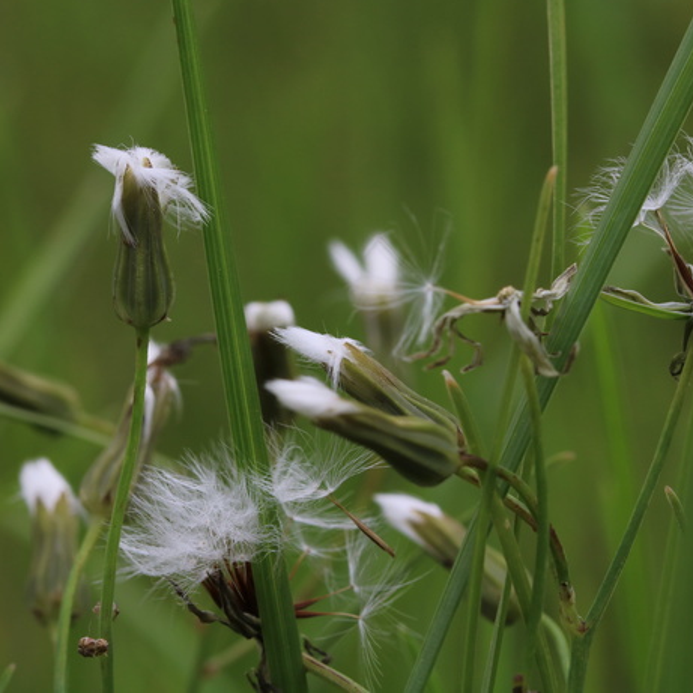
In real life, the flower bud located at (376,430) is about 1.7 cm long.
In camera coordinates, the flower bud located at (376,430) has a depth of 14.2 cm.
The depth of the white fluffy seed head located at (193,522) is 15.8 cm.
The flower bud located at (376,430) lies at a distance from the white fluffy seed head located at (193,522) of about 2.4 cm.
